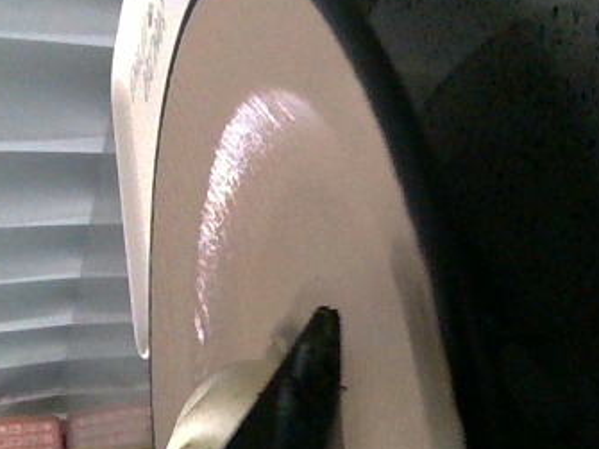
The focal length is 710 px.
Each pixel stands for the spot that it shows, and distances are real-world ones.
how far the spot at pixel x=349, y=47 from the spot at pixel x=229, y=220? 11.3 cm
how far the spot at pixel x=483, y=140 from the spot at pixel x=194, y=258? 12.3 cm
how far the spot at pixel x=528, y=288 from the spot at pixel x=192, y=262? 13.3 cm
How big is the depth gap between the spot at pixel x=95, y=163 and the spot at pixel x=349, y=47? I'd say 69.5 cm.
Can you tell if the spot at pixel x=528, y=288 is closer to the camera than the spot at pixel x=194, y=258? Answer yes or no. yes
